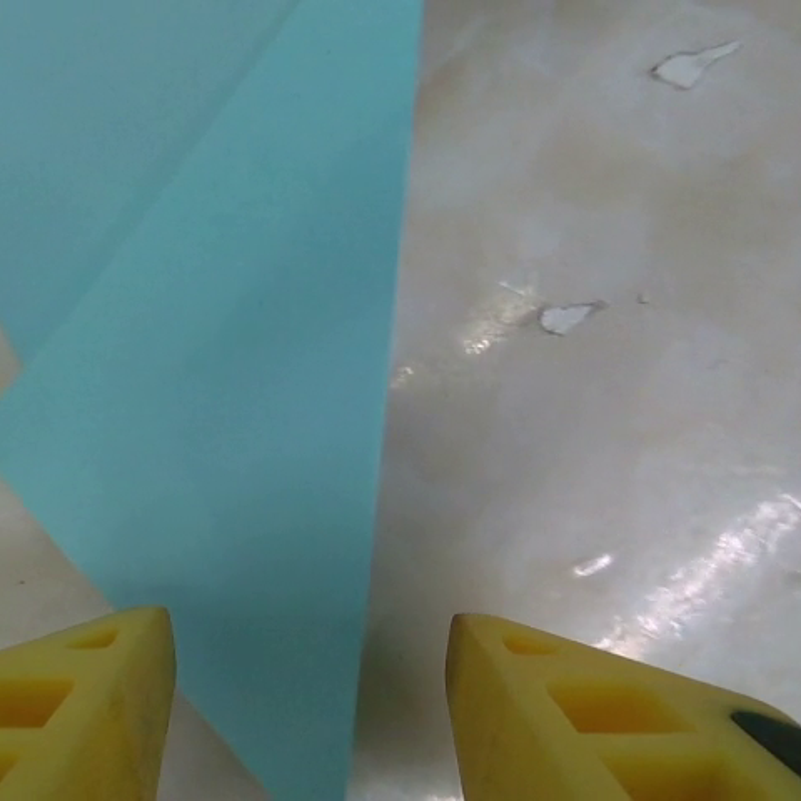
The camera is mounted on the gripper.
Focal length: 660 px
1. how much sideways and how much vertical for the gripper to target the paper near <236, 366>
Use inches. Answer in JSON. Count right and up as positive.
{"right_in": -0.5, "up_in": 1.0}
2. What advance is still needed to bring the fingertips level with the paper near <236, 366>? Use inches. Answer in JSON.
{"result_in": 1.6}
